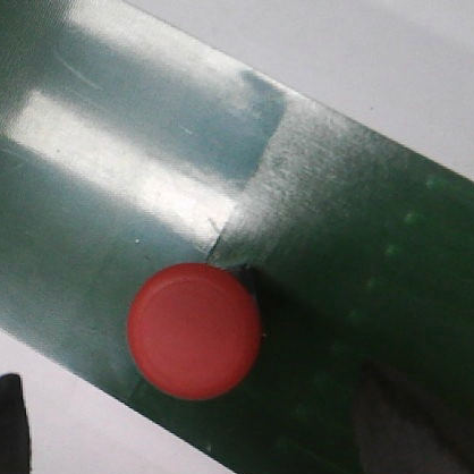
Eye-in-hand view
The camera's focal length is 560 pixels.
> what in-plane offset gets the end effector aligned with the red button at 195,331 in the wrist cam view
0.1 cm left, 1.4 cm up
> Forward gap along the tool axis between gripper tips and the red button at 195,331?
approximately 0.9 cm
